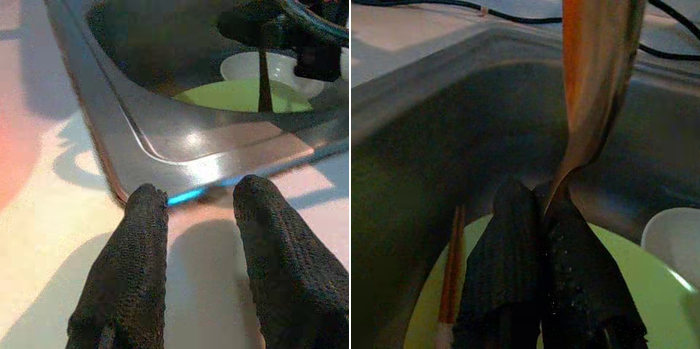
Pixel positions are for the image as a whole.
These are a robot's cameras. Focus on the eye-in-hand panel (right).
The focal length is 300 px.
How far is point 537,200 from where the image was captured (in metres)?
0.081

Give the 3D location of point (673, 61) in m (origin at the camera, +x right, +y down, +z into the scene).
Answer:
(0.164, -0.125, 0.326)

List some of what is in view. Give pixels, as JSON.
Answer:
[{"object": "green plate", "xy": [651, 292]}, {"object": "shiny metal utensil handle", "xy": [593, 87]}]

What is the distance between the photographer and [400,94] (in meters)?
0.186

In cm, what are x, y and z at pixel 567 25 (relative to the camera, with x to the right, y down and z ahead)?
(1.0, -3.7, 7.3)

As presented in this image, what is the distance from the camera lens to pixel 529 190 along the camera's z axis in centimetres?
8.3

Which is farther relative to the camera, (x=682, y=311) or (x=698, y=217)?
(x=698, y=217)

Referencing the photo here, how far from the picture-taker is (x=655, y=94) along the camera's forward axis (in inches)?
11.29

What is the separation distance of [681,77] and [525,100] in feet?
0.512

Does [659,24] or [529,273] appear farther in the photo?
[659,24]

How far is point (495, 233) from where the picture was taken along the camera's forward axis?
0.067 meters

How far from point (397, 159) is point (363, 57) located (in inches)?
4.33

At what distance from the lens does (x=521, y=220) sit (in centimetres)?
7.0

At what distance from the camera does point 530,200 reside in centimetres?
7.8

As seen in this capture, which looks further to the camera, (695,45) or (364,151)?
(695,45)

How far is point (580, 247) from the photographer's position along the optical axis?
6.5cm

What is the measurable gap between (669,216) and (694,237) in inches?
1.30

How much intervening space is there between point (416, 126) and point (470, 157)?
0.076 m
